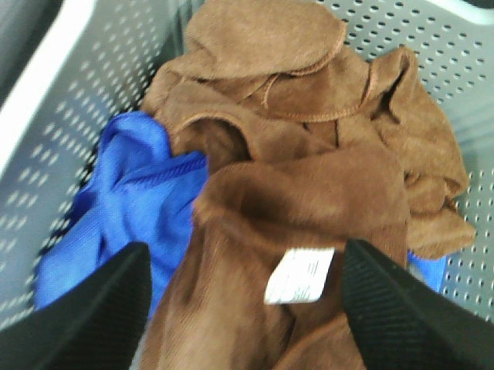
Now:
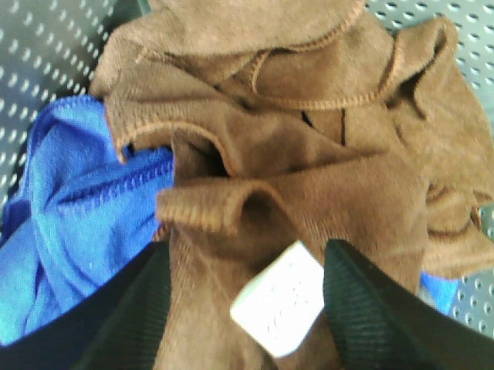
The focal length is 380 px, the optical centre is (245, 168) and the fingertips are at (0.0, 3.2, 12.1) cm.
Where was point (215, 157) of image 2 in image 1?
[238, 152]
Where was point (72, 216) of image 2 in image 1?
[134, 192]
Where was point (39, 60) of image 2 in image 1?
[102, 89]
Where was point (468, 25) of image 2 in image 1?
[424, 51]
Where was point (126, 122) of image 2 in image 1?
[181, 114]
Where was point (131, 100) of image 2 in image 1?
[182, 102]
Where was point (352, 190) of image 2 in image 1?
[345, 170]
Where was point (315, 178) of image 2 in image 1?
[316, 162]
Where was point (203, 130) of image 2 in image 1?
[234, 118]
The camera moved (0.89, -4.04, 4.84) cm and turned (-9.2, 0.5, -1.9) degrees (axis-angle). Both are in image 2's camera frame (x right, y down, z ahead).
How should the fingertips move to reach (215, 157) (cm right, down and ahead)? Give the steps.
In image 1: (238, 152)
Lens distortion: small
With the camera's turn undone = (238, 152) rotated by (9.2, -0.5, 1.9) degrees = (236, 90)
Disparity in y = 90 − 157 = -67 px
Pixels from centre = 90 − 168 = -78 px
Depth = (focal length × move down − pixels from centre × move ahead) ÷ disparity = (380 × (-4.04) − (-78) × 4.84) ÷ (-67) = (-1535.2 − (-377.52)) ÷ (-67) = -1157.68 ÷ (-67) = 17.3 cm
Right of the camera = (x − centre x) × depth ÷ focal length = (215 − 245) × 17.3 ÷ 380 = -1.4 cm
Down from the camera = (y − centre y) × depth ÷ focal length = (157 − 168) × 17.3 ÷ 380 = -0.5 cm
From the fingertips = (right, down, depth) − fingertips = (-1.4, -0.5, 17.3) − (0.0, 3.2, 12.1) = (-1.4, -3.7, 5.2) cm
Would the fingertips close on that exact spot? no
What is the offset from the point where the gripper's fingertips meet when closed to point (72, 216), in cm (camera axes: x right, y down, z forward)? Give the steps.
In image 1: (134, 192)
Lens distortion: small
With the camera's turn undone = (134, 192) rotated by (9.2, -0.5, 1.9) degrees = (130, 127)
Disparity in y = 127 − 216 = -89 px
Pixels from centre = 127 − 168 = -41 px
Depth = (focal length × move down − pixels from centre × move ahead) ÷ disparity = (380 × (-4.04) − (-41) × 4.84) ÷ (-89) = (-1535.2 − (-198.44)) ÷ (-89) = -1336.76 ÷ (-89) = 15.0 cm
Right of the camera = (x − centre x) × depth ÷ focal length = (72 − 245) × 15.0 ÷ 380 = -6.8 cm
Down from the camera = (y − centre y) × depth ÷ focal length = (216 − 168) × 15.0 ÷ 380 = 1.9 cm
From the fingertips = (right, down, depth) − fingertips = (-6.8, 1.9, 15.0) − (0.0, 3.2, 12.1) = (-6.8, -1.3, 2.9) cm
Would the fingertips close on that exact spot? no
